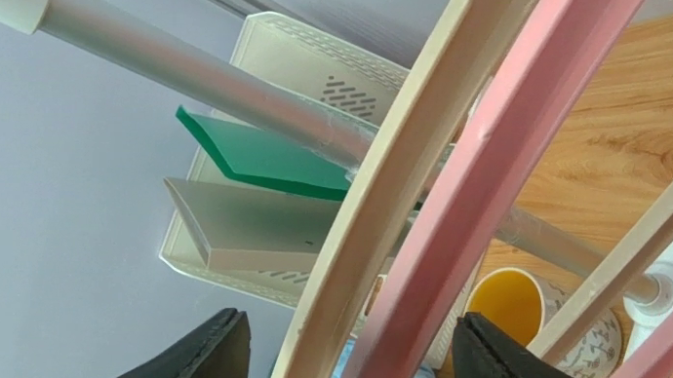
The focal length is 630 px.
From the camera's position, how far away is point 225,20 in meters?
0.842

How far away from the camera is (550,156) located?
69.3 cm

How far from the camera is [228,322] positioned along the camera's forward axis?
13.6 cm

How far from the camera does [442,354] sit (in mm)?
707

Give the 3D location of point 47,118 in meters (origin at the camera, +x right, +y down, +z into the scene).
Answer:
(-0.323, -0.078, 0.717)

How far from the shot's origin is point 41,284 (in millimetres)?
712

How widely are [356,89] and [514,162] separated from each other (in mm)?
771

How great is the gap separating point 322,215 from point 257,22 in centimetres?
26.7

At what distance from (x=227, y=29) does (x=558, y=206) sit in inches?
18.65

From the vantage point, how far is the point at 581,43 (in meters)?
0.115

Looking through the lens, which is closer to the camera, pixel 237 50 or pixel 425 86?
pixel 425 86

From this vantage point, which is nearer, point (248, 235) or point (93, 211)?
point (248, 235)

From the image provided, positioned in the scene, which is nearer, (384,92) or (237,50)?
(237,50)

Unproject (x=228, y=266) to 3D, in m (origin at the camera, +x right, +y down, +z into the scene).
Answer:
(-0.101, 0.074, 0.593)

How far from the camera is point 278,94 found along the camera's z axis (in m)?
0.284

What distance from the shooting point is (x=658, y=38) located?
63.6 cm
